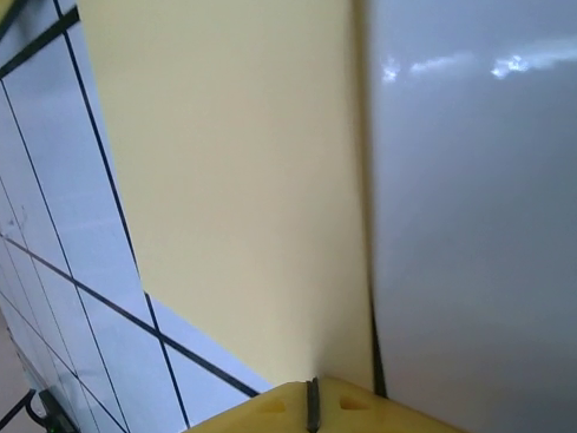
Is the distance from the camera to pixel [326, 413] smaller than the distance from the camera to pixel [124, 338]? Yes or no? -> yes
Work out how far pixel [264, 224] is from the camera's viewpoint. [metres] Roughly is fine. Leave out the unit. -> 0.09
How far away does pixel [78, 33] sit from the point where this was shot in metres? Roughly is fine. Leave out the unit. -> 0.13
